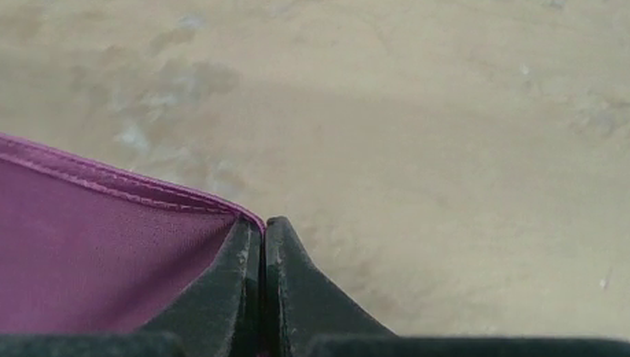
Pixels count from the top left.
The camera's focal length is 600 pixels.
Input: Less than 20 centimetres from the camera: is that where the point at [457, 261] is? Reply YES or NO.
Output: NO
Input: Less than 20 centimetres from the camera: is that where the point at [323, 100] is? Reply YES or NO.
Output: NO
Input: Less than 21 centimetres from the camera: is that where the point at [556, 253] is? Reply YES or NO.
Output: NO
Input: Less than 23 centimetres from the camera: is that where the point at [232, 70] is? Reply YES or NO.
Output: NO
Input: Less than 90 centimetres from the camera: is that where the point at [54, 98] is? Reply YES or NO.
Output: YES
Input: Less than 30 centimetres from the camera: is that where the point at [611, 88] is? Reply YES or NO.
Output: NO
